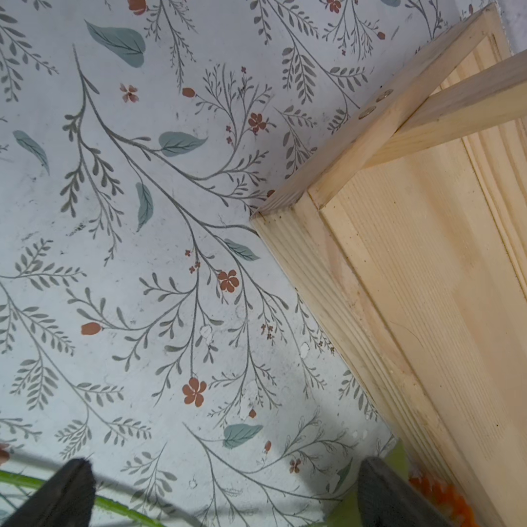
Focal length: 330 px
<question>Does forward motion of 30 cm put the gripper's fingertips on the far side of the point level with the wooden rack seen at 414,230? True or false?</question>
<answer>true</answer>
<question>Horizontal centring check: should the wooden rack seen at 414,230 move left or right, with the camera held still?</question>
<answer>left</answer>
